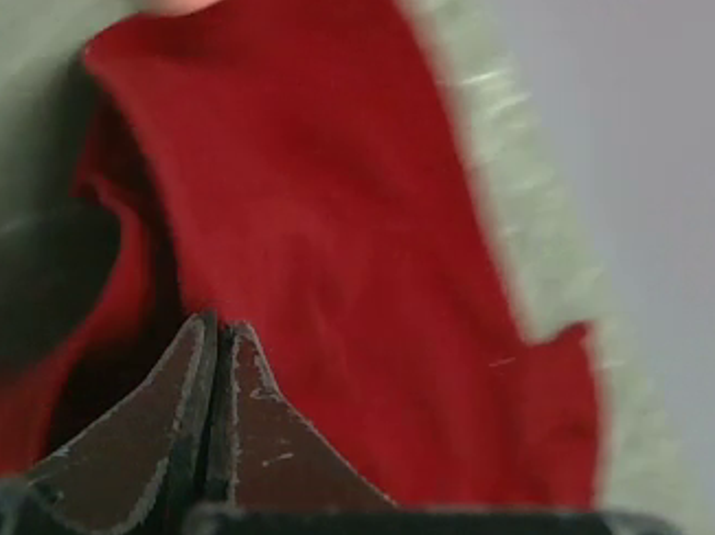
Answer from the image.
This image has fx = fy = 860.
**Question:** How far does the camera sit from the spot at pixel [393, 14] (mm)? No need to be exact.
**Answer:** 444

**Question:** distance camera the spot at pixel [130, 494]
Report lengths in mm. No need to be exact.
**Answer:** 74

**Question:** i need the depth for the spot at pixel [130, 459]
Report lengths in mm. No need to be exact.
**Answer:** 83

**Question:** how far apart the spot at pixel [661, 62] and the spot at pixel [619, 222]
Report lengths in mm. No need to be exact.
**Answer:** 154

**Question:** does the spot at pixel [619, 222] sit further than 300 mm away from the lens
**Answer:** Yes

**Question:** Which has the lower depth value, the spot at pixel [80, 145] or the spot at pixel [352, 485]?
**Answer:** spot at pixel [352, 485]

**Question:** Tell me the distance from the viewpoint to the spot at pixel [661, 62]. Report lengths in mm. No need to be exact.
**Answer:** 599

